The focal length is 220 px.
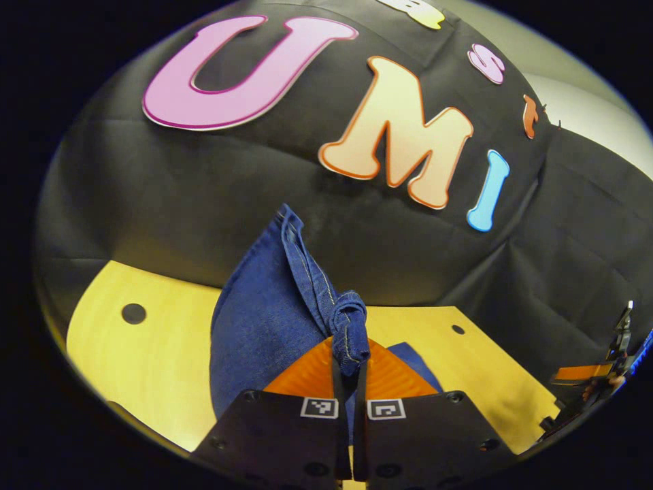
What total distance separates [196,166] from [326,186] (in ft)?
0.737

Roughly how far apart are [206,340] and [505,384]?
0.751 meters

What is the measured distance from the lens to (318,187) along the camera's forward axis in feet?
1.181

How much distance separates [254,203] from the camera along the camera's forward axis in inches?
13.38

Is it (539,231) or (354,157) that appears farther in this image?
(539,231)

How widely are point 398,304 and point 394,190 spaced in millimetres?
409

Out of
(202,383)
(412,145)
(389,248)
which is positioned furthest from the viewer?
(389,248)

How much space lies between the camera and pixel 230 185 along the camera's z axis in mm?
312

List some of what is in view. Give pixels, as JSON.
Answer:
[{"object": "wooden table", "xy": [150, 361]}, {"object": "jeans", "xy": [260, 320]}]

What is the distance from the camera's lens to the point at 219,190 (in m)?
0.311

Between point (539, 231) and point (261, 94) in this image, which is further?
point (539, 231)

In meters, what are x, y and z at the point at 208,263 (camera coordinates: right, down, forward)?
(-0.232, 0.038, 0.380)

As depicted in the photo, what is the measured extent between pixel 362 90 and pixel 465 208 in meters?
0.429

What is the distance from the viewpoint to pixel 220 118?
247 mm

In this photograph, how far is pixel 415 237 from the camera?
1.628 feet

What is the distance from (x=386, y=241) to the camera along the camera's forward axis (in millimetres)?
474

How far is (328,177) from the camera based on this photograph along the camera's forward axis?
35.4 cm

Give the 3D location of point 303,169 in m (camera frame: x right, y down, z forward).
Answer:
(-0.041, -0.138, 0.335)
